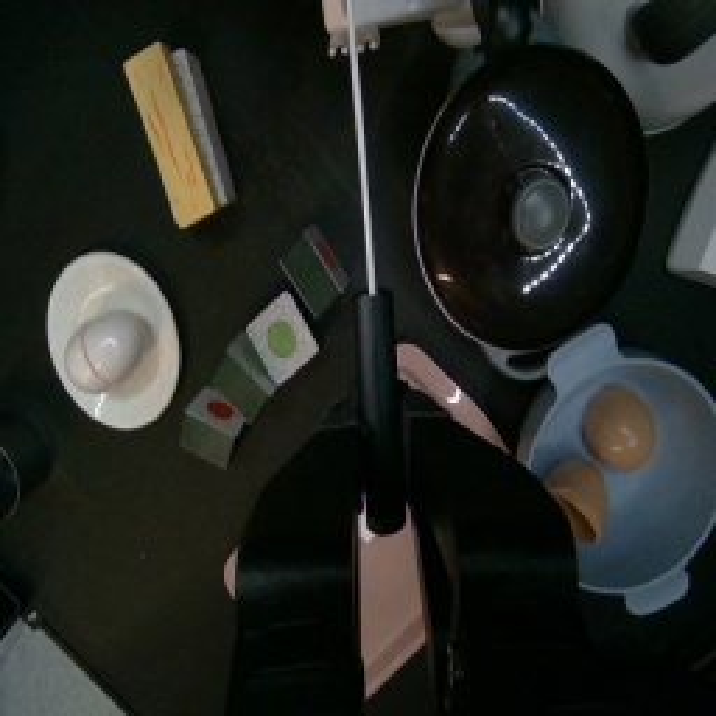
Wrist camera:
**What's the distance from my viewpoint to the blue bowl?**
290 millimetres.

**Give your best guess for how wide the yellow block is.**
41 millimetres.

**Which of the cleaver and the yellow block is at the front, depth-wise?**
The cleaver.

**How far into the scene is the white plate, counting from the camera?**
316 millimetres.

